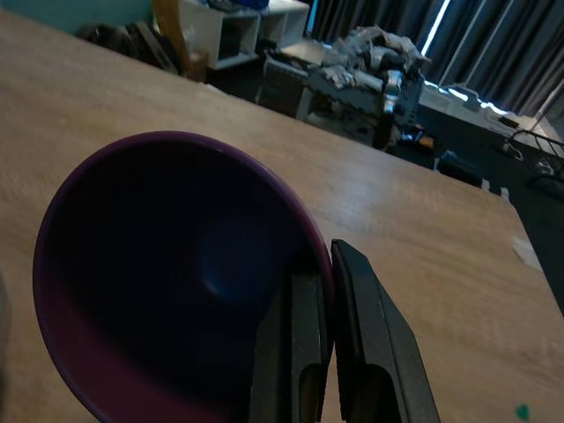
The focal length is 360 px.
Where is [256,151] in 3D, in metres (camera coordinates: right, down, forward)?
(-0.036, -0.075, 0.475)

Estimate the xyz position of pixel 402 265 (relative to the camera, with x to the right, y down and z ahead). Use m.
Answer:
(0.122, 0.060, 0.366)

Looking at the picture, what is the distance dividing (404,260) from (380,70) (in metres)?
1.455

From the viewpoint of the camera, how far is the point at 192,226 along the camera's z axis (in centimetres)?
13.4

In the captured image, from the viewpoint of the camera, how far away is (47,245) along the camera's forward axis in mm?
95

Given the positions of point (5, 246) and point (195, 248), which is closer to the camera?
point (195, 248)

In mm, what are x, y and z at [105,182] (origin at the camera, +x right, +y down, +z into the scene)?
(-49, -7, 97)

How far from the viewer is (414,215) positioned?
1.452 feet

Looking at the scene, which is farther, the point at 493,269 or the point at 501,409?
the point at 493,269

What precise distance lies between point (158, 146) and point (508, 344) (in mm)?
352

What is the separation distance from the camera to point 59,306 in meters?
0.100

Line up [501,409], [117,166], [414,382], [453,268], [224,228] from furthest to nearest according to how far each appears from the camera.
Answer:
[453,268], [501,409], [224,228], [117,166], [414,382]

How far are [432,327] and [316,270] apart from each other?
0.273 metres

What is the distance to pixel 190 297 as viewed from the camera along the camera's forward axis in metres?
0.137

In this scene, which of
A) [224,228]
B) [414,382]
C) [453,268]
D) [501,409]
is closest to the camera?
[414,382]

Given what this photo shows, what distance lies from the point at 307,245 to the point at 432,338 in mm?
262

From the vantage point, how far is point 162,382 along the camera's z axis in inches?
4.43

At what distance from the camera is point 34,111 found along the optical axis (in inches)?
16.38

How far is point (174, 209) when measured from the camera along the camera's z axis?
0.124m

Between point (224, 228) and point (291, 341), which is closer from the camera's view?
point (291, 341)

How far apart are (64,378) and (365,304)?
0.266 feet

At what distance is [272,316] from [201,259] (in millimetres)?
71

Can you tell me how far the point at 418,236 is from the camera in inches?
16.19
